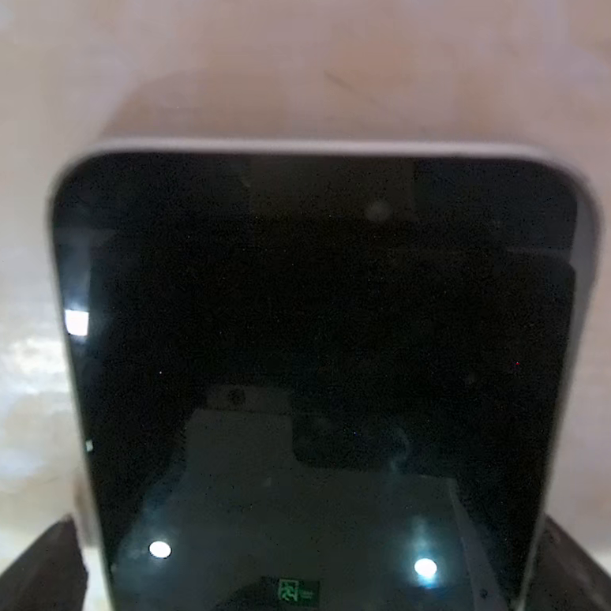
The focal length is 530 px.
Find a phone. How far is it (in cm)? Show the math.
Pixel: (314, 324)
Edges: (80, 441), (554, 441)
Apparent size = 554 - 80 = 474 px
Physical size ≈ 7.2 cm
Depth = focal length × physical size / apparent size = 530 × 7.2 / 474 = 8.1 cm
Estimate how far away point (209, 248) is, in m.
0.07
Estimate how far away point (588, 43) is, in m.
0.07
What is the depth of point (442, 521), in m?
0.08
